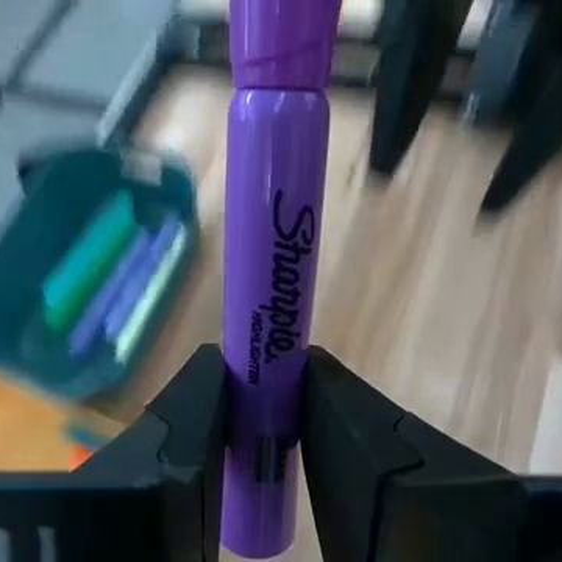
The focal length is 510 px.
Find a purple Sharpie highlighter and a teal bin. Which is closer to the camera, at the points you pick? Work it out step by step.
Purple Sharpie highlighter: pixel (264, 234), depth ≈ 8.1 cm
Teal bin: pixel (75, 272), depth ≈ 44.3 cm
Compare the depths: 8.1 < 44.3
Closer: purple Sharpie highlighter
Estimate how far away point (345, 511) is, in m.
0.071
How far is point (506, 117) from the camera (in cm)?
43.0
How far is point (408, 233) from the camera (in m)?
0.411
